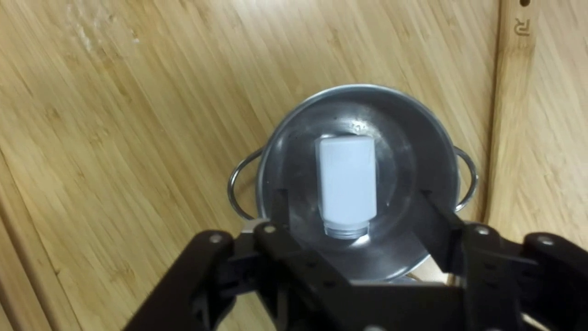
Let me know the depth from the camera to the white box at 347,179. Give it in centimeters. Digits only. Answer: 20.0
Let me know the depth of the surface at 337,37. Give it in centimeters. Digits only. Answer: 23.6
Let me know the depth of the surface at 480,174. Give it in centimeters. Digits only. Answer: 25.4
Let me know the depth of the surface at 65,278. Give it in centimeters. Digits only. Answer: 25.4
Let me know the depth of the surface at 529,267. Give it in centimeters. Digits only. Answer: 11.3
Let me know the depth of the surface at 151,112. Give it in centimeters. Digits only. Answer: 24.0
